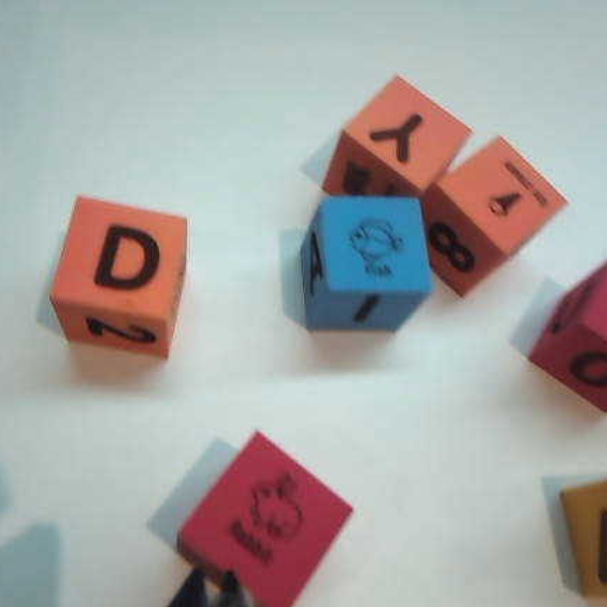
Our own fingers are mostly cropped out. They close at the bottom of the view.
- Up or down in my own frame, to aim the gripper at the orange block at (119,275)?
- For pointing at the orange block at (119,275), the required vertical shift in the end effector's frame is down.
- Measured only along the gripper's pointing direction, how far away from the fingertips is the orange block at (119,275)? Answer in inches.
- Along the tool axis, the orange block at (119,275) sits beyond the tool tip by 7.5 inches.
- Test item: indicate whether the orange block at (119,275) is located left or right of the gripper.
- Measured against the claw, the orange block at (119,275) lies left.
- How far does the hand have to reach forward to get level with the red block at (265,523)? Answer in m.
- The remaining forward travel before the fingers are even with the red block at (265,523) is 0.118 meters.
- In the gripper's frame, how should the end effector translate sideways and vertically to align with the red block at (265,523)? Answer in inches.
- The alignment correction needed for the red block at (265,523) in the gripper's own frame is 0.2 inches right and 4.1 inches down.
